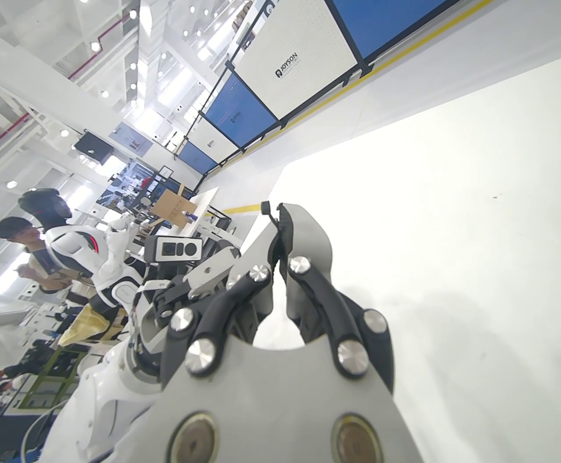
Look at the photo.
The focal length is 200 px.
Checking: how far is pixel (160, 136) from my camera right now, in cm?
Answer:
493.4 cm
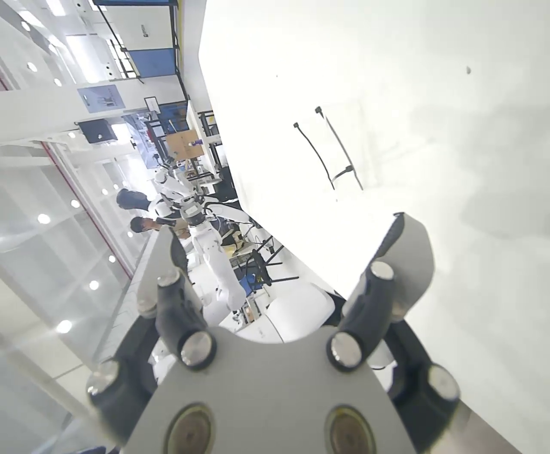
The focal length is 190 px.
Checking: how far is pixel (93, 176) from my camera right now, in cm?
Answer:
421.2 cm
